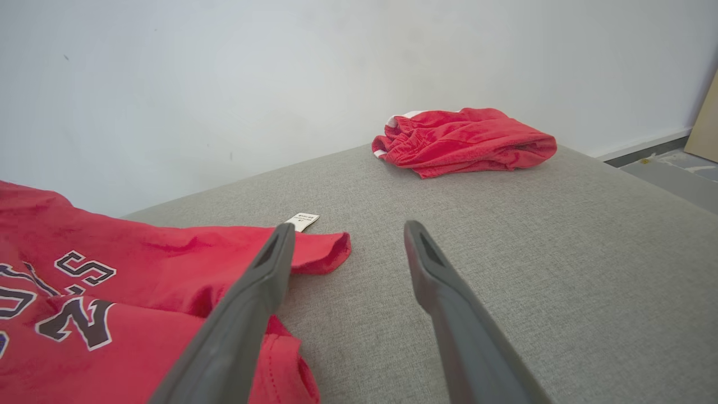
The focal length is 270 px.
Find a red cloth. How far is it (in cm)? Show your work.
Position in the image: (437, 142)
Edges: (372, 148), (551, 136)
Size in pixels = √((551 − 372)² + (148 − 136)²) = 179 px
Real size ≈ 21.0 cm
Distance = focal length × real size ÷ size in pixels = 270 × 21.0 ÷ 179 = 31.7 cm
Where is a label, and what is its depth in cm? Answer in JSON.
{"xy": [303, 219], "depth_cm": 28.2}
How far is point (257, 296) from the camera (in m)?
0.079
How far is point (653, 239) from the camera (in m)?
0.188
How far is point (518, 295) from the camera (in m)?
0.177
